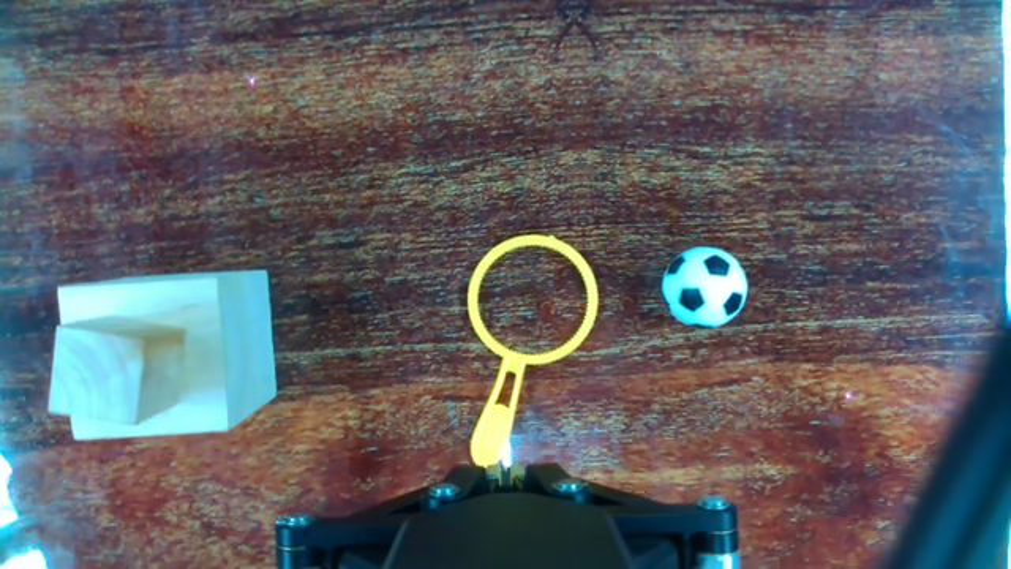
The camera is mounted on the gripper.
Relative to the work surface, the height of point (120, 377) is 3 in.
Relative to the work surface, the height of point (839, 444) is 0 in.
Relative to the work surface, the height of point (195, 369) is 2 in.
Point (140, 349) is 3 in above the work surface.
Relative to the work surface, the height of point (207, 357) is 2 in.
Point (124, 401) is 3 in above the work surface.
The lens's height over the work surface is 13 in.
